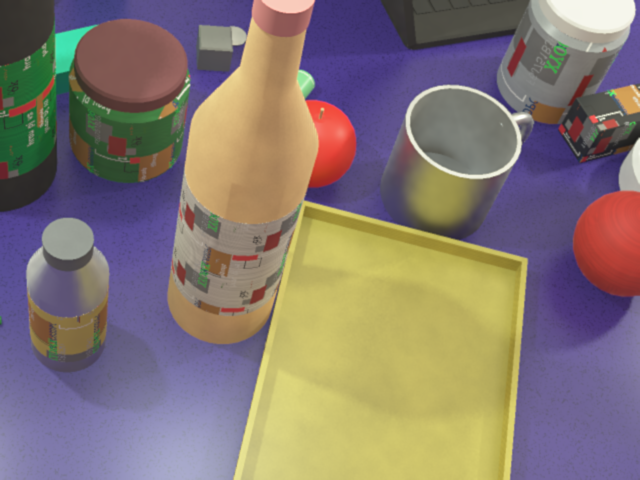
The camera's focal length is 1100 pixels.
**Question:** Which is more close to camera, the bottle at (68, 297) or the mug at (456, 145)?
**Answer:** The bottle.

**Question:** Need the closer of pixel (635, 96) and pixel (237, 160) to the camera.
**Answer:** Pixel (237, 160).

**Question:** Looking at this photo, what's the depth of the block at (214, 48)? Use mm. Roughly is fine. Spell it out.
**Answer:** Eight hundred ninety-five millimetres.

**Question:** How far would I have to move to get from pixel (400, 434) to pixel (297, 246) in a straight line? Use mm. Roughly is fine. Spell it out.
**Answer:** One hundred sixty-five millimetres.

